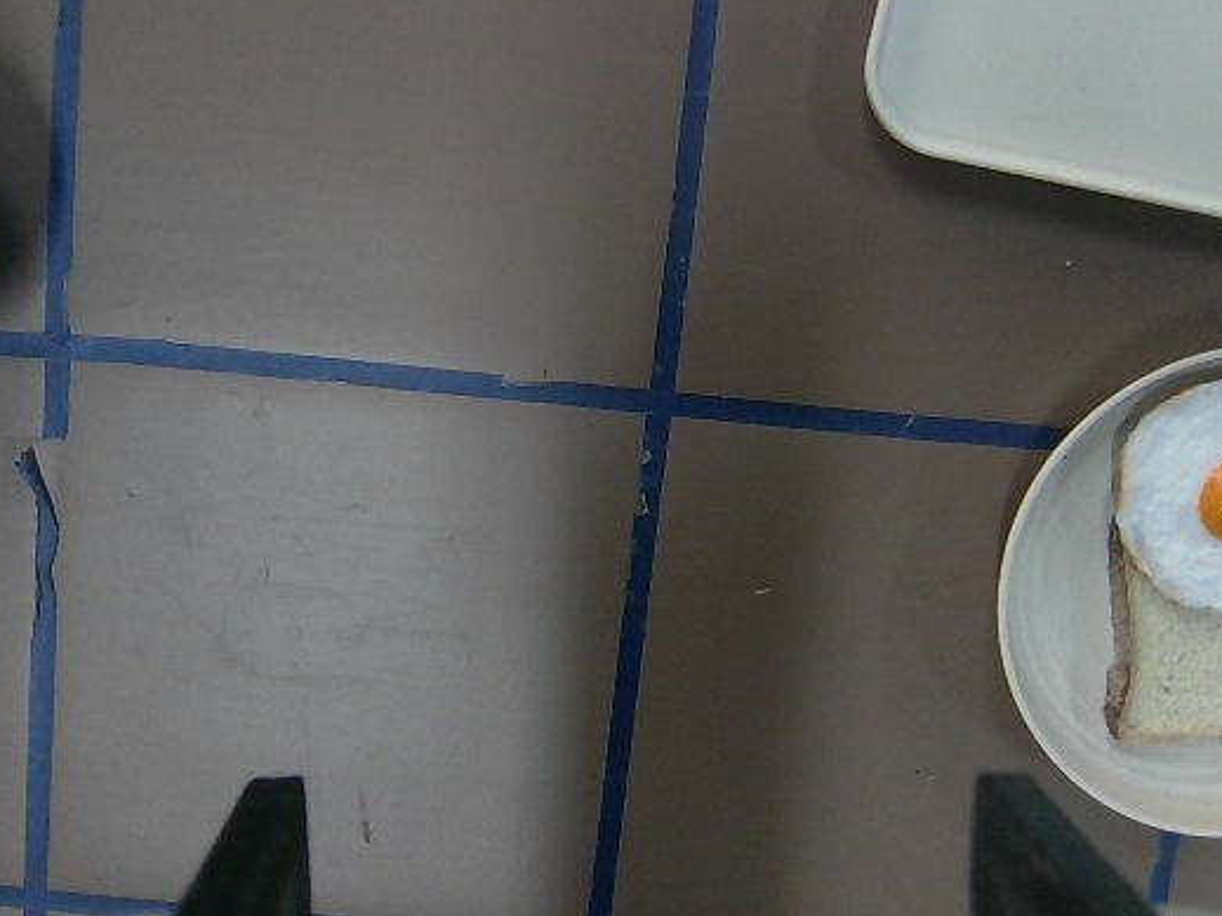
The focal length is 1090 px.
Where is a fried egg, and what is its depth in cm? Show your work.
Location: (1206, 460)
Endpoints: (1204, 385), (1204, 606)
Size in pixels = 606 - 385 = 221 px
Real size: about 8.7 cm
Distance = focal length * real size / size in pixels = 1090 * 8.7 / 221 = 42.9 cm
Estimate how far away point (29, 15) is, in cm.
41.4
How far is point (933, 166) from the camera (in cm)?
42.6
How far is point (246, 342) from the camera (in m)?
0.432
